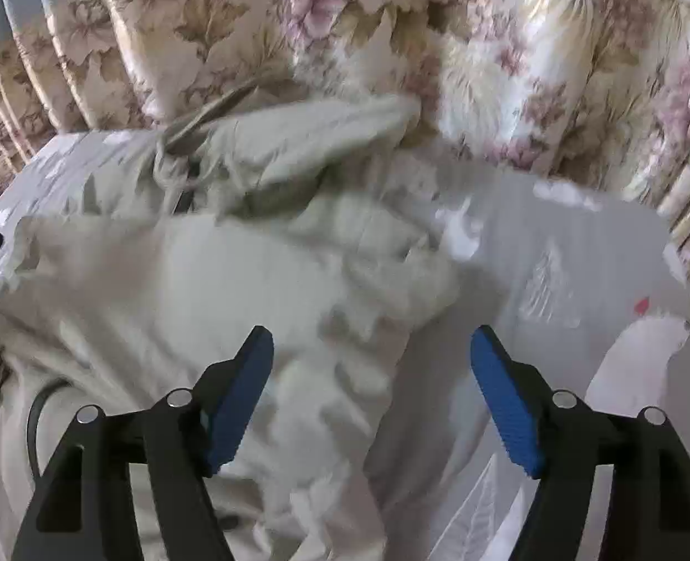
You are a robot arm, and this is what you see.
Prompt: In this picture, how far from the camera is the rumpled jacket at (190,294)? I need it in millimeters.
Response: 199

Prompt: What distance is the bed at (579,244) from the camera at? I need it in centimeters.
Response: 25.2

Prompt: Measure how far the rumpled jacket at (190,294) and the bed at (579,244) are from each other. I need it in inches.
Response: 12.3

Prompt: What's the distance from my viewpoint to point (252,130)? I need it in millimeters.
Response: 267

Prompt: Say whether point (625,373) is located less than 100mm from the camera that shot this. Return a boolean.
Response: false

